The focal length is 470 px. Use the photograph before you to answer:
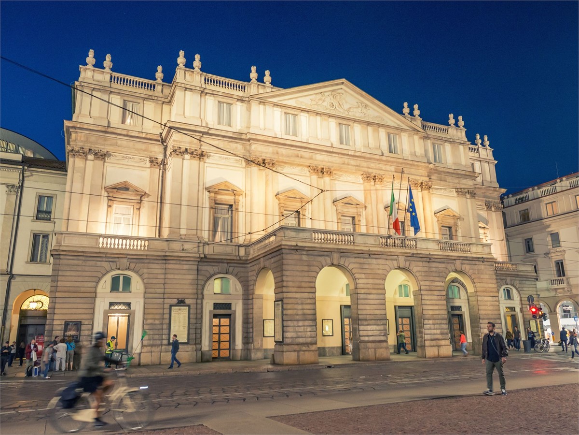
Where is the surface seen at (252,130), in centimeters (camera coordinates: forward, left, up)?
(3119, 247, 573)

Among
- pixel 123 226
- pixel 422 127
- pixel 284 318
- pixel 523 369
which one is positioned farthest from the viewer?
pixel 422 127

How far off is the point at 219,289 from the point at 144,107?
13.0m

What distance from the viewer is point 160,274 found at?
2681cm

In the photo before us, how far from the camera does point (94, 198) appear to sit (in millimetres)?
28141

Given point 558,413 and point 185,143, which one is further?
point 185,143

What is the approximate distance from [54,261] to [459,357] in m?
23.3

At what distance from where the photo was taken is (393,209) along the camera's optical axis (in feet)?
99.5

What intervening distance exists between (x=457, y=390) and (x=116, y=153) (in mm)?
24075

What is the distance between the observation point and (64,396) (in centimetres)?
859

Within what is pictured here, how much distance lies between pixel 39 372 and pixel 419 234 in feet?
83.4

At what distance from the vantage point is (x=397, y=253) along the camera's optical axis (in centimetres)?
2711

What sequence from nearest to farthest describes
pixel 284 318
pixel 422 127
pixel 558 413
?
pixel 558 413 < pixel 284 318 < pixel 422 127

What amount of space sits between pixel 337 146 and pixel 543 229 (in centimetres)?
2589

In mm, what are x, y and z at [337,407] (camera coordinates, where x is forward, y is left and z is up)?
(10875, -1107, -4376)

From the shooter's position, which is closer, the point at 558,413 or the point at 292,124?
the point at 558,413

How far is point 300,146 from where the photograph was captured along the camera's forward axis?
32062 mm

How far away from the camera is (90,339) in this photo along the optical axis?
969 inches

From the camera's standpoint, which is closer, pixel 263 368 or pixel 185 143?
pixel 263 368

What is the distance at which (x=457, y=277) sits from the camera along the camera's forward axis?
3341 centimetres

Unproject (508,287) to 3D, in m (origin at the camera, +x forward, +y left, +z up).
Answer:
(37.22, -17.30, -5.54)

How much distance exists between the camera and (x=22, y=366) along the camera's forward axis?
26.7m

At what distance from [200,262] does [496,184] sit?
29601mm
